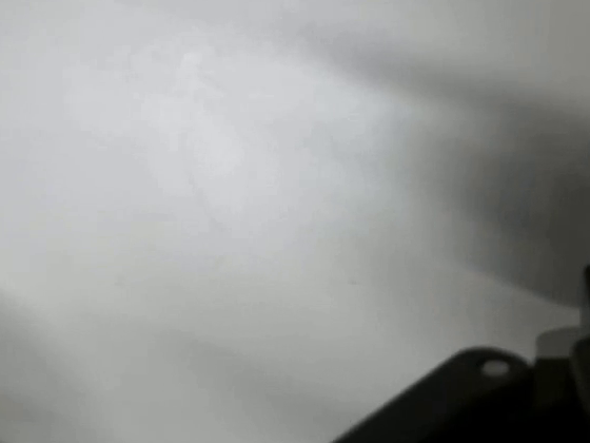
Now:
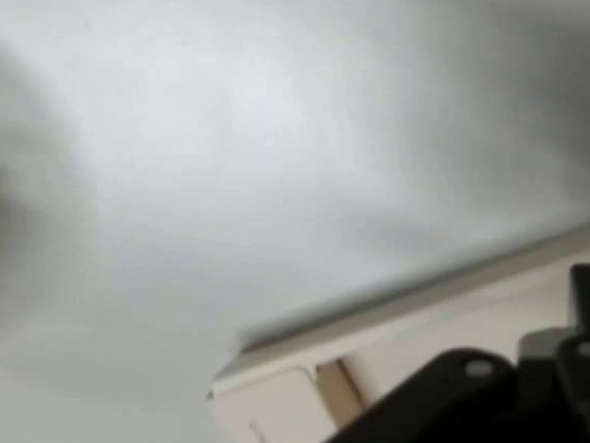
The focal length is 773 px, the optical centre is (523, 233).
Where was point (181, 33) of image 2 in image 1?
[239, 296]
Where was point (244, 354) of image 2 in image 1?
out of view
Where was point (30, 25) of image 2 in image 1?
[43, 283]
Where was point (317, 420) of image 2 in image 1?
out of view
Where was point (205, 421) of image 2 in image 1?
out of view
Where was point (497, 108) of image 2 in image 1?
out of view
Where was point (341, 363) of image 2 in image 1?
out of view
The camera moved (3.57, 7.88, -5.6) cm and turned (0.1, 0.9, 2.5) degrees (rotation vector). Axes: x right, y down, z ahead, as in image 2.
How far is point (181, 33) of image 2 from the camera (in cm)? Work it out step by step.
Match in image 1: (239, 296)
Lens distortion: small
Without the rotation = (239, 296) rotated by (-0.1, -0.9, -2.5) degrees = (228, 310)
Parallax in y = 310 - 33 = 277 px
Pixels from centre = 310 - 233 = 77 px
Depth = (focal length * move down - pixels from centre * move ahead) / parallax = (773 * 7.88 - 77 * (-5.6)) / 277 = (6091.24 - (-431.2)) / 277 = 6522.44 / 277 = 23.5 cm
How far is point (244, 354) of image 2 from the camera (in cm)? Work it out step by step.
Match in image 1: out of view, so can't triangulate
Depth by eye: about 26.8 cm
